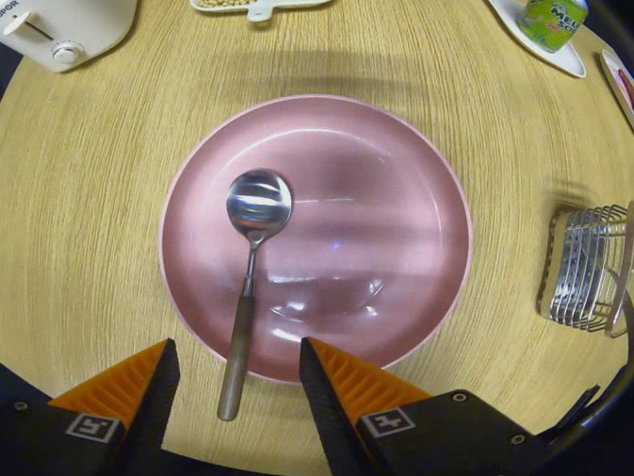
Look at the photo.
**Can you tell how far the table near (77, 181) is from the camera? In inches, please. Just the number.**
8.8

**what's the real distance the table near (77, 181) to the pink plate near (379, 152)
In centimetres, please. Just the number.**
26.9

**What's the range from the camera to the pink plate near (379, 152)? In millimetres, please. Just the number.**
206

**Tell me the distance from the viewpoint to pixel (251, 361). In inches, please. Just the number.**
7.4

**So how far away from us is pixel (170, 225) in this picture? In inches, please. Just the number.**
7.6

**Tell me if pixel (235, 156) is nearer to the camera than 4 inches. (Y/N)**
N

